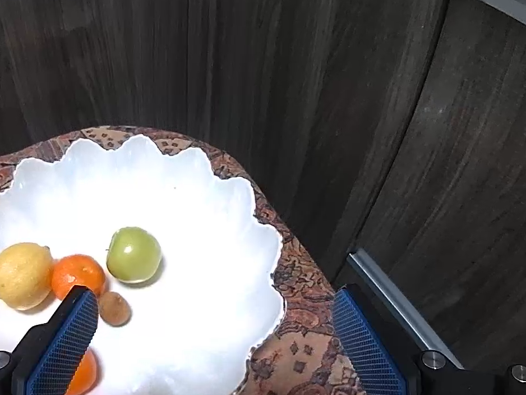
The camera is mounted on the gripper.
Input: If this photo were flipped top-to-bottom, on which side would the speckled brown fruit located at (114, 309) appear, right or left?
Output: Left
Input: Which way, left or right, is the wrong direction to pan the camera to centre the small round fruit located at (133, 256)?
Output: Right
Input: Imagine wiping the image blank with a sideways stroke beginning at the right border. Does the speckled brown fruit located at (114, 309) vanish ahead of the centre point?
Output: No
